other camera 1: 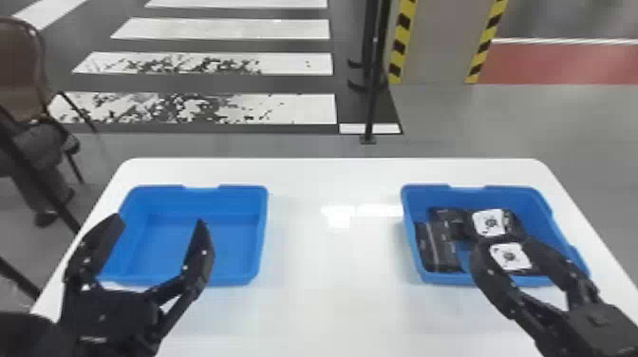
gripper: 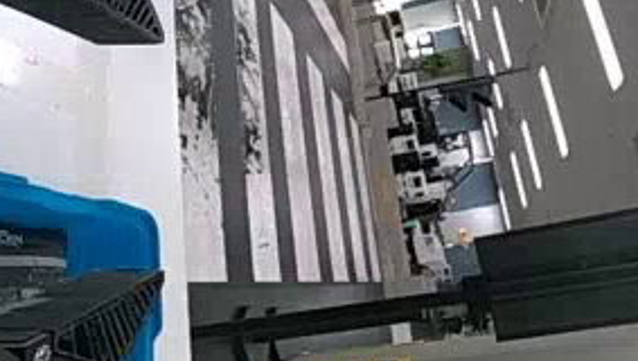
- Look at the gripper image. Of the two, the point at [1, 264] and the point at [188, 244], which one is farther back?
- The point at [188, 244]
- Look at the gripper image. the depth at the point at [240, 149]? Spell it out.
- Two hundred eighty-six centimetres
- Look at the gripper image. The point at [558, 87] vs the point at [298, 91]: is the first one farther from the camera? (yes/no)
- Yes
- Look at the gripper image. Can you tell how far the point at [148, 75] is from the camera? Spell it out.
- Sixty-eight centimetres
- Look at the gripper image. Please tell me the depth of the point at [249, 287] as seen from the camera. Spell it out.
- Two hundred sixty-seven centimetres
